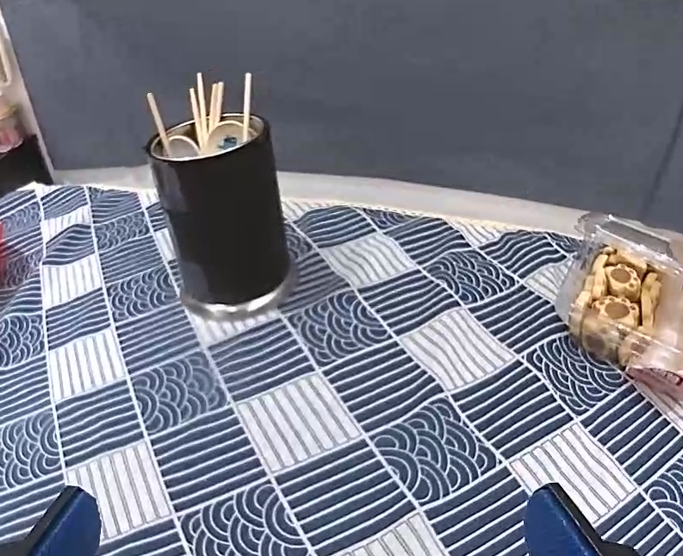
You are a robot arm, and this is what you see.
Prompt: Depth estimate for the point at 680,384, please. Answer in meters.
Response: Roughly 0.363 meters.

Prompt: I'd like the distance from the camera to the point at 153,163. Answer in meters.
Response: Roughly 0.406 meters.

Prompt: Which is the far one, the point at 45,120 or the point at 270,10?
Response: The point at 45,120.

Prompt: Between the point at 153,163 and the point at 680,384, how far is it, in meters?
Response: Roughly 0.465 meters.

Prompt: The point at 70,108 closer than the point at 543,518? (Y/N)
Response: N.

